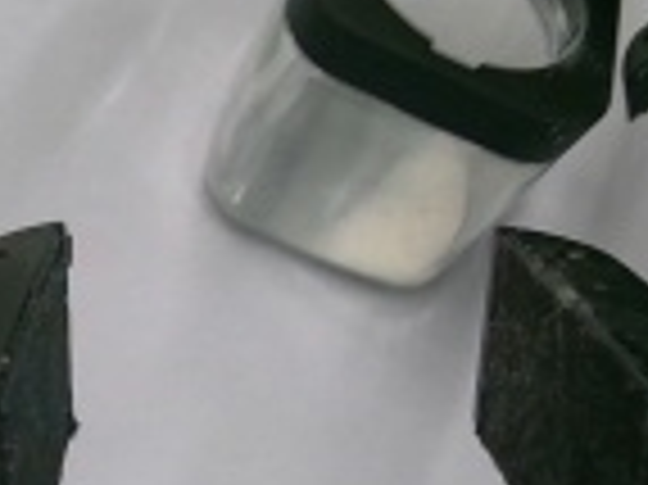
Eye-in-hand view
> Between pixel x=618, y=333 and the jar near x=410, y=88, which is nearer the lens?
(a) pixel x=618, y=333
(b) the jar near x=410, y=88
(a) pixel x=618, y=333
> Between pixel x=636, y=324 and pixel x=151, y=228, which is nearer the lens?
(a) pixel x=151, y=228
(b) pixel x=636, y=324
(b) pixel x=636, y=324
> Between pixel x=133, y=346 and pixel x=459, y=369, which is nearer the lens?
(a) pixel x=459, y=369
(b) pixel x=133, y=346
(b) pixel x=133, y=346
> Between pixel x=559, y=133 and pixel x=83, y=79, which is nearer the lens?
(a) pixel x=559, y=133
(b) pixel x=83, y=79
(a) pixel x=559, y=133
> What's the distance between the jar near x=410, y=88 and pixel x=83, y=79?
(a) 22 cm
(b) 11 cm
(b) 11 cm
